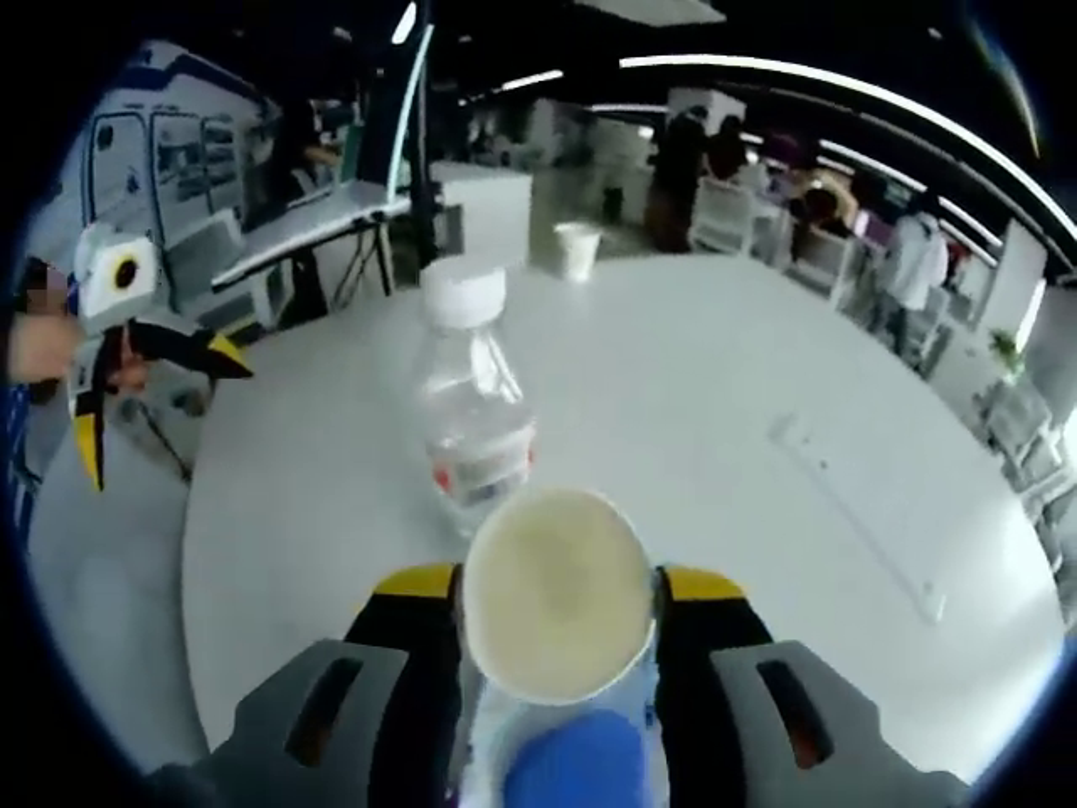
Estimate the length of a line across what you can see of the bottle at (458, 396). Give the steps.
Real size: about 4.6 cm
Opposite edges: (416, 405), (519, 385)
Size in the image = sqrt((519 - 416)^2 + (405 - 385)^2) = 105 px
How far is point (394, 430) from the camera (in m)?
0.292
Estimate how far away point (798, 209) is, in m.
1.612
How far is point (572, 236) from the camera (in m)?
0.489
